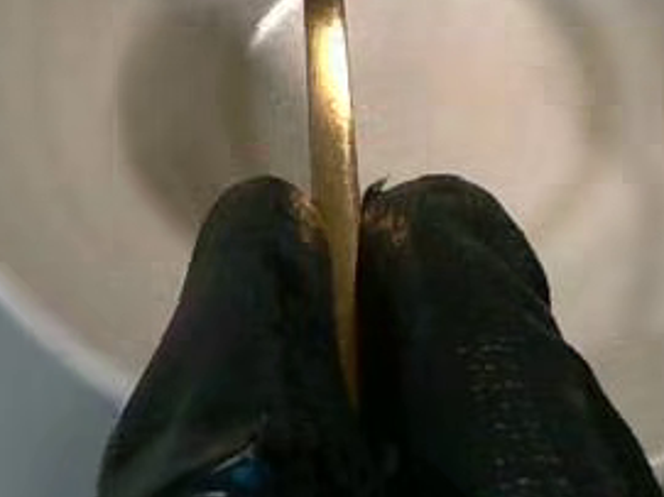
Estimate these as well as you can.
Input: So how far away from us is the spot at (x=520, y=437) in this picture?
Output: 6.5 centimeters.
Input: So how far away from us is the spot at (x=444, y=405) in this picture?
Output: 6.9 centimeters.
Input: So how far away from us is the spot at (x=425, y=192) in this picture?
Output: 9.3 centimeters.
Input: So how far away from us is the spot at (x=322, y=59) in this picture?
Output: 11.0 centimeters.
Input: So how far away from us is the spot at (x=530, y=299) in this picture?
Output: 7.8 centimeters.
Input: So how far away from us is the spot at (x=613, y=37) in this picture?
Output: 17.6 centimeters.
